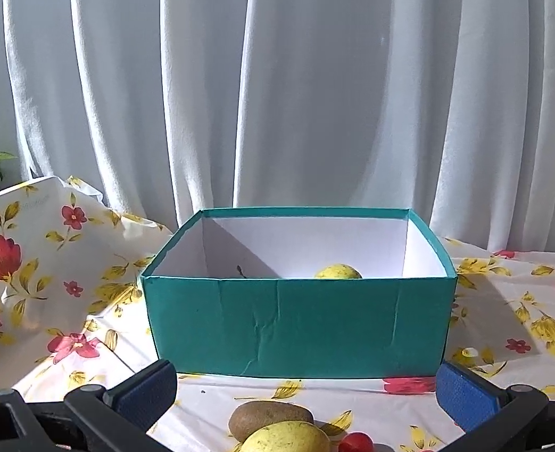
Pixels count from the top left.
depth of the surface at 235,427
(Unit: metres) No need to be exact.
0.28 metres
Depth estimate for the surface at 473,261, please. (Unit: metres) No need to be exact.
0.57 metres
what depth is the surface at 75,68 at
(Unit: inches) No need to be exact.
25 inches
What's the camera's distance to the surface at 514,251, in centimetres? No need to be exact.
64 centimetres
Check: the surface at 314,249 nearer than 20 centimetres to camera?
no
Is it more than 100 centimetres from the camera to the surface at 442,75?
no
